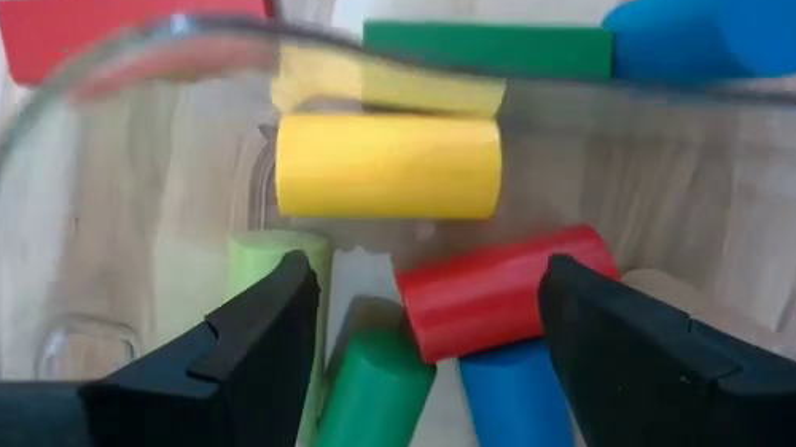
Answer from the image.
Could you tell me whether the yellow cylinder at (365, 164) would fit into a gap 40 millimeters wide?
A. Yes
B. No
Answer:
A
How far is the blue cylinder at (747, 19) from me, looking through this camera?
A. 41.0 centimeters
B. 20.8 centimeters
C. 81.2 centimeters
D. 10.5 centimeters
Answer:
D
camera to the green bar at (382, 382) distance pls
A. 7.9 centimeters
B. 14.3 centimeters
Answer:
B
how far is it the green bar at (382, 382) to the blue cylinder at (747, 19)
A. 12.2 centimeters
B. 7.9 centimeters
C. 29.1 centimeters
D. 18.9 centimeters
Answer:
A
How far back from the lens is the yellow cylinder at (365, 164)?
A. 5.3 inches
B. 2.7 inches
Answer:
A
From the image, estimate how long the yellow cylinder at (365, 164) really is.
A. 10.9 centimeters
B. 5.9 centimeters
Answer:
B
